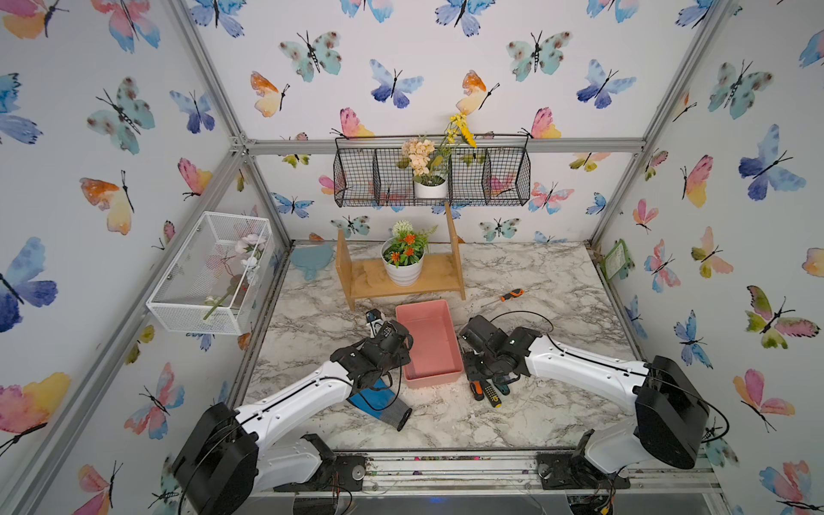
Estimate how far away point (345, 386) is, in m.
0.55
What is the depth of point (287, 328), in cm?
100.1
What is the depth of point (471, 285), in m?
1.11
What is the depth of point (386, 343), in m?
0.64
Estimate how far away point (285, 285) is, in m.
1.11
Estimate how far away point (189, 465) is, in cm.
42.8
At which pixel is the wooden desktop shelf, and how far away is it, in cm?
(363, 277), 103.5 cm
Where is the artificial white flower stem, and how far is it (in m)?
(248, 246), 0.782 m
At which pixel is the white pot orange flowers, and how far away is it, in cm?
(403, 253), 90.1 cm
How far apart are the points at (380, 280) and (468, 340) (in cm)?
43.7
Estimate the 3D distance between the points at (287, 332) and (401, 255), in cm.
43.7
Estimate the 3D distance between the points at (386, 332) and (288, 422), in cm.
23.3
